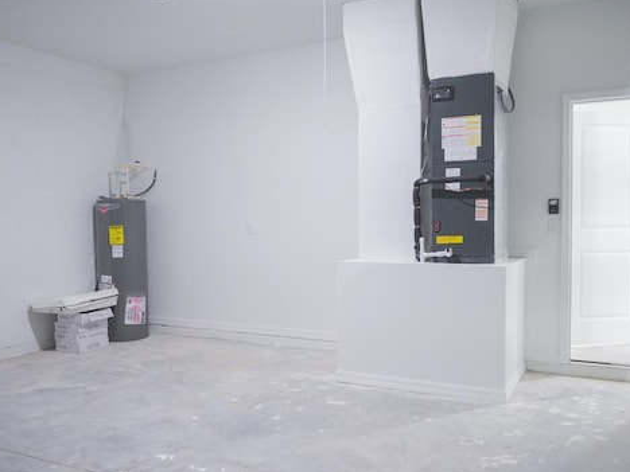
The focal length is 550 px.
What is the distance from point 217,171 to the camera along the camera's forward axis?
18.9ft

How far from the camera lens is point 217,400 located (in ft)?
12.3

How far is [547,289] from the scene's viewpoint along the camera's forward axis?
430cm

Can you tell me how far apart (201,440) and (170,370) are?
1.56 m

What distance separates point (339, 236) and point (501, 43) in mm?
2139

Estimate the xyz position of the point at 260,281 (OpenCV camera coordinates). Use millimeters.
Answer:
(-542, 459, 5527)

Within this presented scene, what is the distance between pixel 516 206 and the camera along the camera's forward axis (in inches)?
172

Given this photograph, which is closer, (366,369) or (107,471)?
(107,471)

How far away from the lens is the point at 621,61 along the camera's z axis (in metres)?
4.07

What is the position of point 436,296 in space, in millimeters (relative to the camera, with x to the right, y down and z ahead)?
(830, 413, 3747)

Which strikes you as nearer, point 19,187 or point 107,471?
point 107,471

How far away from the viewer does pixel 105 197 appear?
599cm

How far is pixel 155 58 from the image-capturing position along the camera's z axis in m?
5.70

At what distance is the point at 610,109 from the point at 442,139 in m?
2.14

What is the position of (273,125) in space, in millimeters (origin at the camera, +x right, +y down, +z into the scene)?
(-399, -1077, 5446)

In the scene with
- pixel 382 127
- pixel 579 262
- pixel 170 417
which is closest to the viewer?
pixel 170 417

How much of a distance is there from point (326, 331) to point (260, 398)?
1525 mm

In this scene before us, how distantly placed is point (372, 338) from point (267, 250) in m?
1.85

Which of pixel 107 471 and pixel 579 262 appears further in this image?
pixel 579 262

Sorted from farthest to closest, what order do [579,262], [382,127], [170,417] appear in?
[579,262]
[382,127]
[170,417]

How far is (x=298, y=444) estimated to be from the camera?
298 cm

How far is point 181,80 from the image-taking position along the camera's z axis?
5963mm

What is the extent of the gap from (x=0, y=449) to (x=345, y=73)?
3.91m
